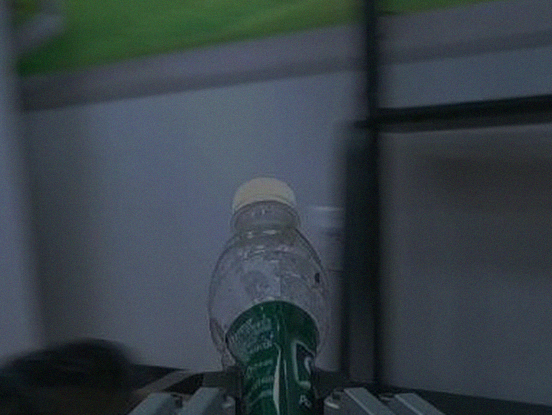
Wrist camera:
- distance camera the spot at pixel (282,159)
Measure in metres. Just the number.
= 1.142
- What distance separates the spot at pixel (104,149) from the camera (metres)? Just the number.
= 1.300
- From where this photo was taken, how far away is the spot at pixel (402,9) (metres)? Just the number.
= 1.038
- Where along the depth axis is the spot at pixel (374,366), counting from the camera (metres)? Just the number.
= 0.975
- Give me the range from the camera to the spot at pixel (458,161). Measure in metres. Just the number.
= 1.020
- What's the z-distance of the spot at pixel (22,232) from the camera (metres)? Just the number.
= 1.079
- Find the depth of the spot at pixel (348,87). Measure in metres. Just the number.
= 1.076
